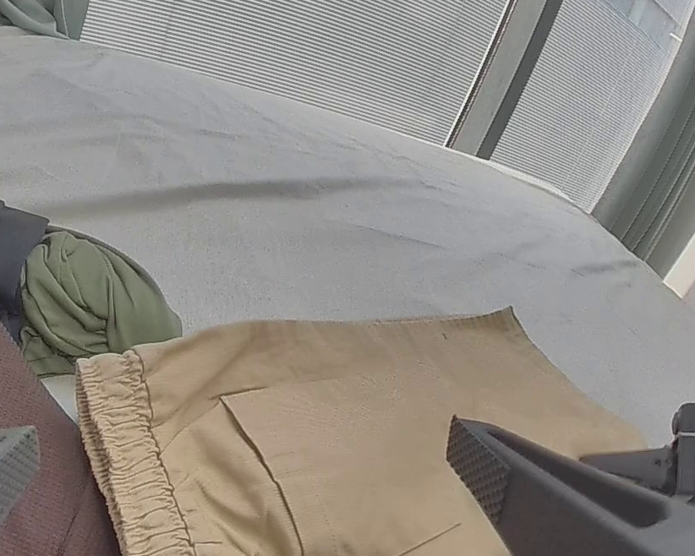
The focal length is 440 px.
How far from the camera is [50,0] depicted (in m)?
0.739

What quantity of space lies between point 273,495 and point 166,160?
1.469 ft

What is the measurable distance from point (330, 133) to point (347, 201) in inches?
15.20

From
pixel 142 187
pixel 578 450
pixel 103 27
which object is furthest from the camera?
pixel 103 27

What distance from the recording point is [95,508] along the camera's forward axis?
17.1cm

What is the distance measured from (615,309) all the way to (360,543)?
0.758m

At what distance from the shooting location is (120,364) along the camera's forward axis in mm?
203

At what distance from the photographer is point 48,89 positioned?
53.5 centimetres

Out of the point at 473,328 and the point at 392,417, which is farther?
the point at 473,328

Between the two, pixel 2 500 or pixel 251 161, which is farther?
pixel 251 161

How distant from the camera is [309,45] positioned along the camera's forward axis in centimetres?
117.3

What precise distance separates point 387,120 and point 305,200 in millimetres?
953

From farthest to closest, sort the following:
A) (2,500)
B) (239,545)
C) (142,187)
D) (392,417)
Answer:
(142,187), (392,417), (239,545), (2,500)

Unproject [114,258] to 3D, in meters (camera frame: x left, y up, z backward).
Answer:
(0.168, 0.011, -0.290)

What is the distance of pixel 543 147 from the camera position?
155.8 cm

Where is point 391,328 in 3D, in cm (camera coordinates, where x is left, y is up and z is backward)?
(-4.0, -4.5, -40.7)

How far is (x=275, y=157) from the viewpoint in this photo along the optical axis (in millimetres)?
676

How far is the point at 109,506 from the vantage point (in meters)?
0.166

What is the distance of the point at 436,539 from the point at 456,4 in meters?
1.453

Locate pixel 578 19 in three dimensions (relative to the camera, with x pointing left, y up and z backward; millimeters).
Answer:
(-830, 822, -1293)

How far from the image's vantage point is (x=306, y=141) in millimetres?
828

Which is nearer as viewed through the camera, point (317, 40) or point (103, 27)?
point (103, 27)

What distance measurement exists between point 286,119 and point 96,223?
2.091ft
